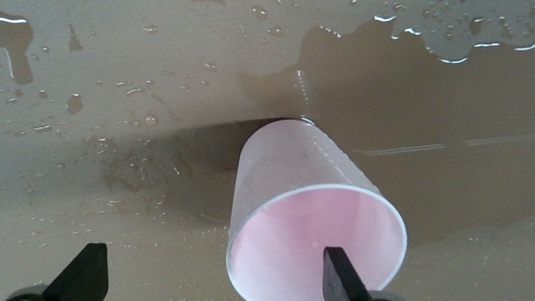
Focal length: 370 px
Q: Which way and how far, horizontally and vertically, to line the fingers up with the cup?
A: 0.051m right and 0.012m up
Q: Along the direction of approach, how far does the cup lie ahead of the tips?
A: about 0.063m
